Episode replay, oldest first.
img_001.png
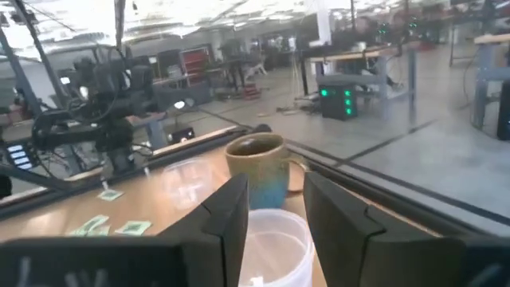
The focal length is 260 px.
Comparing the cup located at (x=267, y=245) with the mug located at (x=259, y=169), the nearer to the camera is the cup.
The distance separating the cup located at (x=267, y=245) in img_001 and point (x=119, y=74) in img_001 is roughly 54 cm.
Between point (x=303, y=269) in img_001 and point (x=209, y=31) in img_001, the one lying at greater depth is point (x=209, y=31) in img_001.
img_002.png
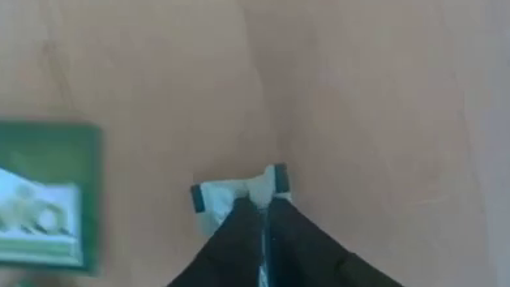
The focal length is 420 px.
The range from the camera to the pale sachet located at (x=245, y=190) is 11 cm.
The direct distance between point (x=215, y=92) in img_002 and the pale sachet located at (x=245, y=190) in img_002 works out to 3 cm.
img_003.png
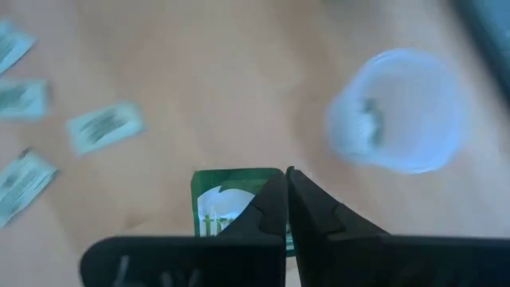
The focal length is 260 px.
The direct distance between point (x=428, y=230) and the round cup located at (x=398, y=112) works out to 14 cm.
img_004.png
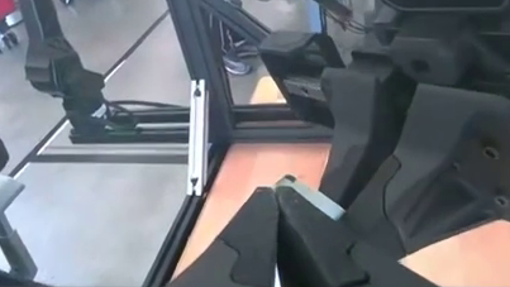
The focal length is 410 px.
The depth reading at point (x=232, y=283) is 6 cm.
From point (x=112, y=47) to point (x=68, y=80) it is 307 cm.
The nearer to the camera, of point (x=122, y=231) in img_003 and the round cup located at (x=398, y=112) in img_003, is point (x=122, y=231) in img_003.
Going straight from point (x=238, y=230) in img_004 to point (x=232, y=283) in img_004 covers 2 cm.
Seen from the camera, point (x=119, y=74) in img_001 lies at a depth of 62 cm.
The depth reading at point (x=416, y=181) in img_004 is 14 cm.
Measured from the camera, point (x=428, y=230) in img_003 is 31 cm away.
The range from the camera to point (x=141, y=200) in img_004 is 187 cm.
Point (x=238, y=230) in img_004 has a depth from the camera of 8 cm.
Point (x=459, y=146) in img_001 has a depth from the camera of 230 cm.
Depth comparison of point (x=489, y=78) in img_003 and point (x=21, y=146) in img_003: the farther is point (x=489, y=78) in img_003.
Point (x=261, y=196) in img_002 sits 11 cm from the camera.
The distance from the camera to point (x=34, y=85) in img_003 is 24 cm.
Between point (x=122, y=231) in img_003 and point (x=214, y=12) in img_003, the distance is 24 cm.
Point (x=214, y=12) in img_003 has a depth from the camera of 28 cm.
